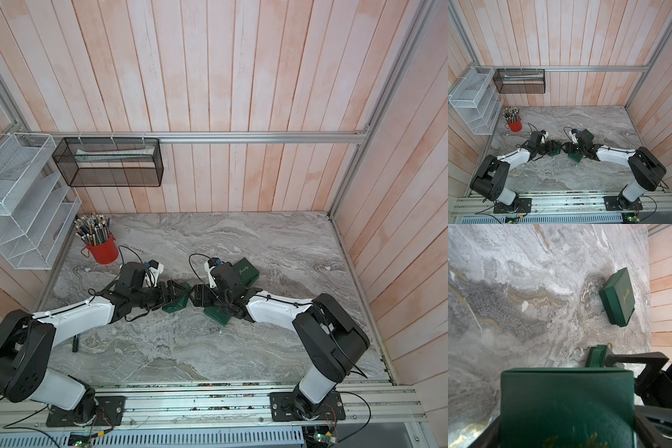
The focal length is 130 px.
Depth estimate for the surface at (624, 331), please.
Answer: 33.8 centimetres.
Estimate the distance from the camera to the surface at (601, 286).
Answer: 25.8 centimetres.
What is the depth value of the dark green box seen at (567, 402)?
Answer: 6.9 centimetres.
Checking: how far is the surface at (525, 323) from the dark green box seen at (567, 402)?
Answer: 10.1 centimetres.
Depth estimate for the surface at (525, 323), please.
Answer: 14.7 centimetres.
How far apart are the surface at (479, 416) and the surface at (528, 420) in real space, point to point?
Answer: 7.6 centimetres.
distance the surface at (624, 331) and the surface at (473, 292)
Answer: 34.0 centimetres.
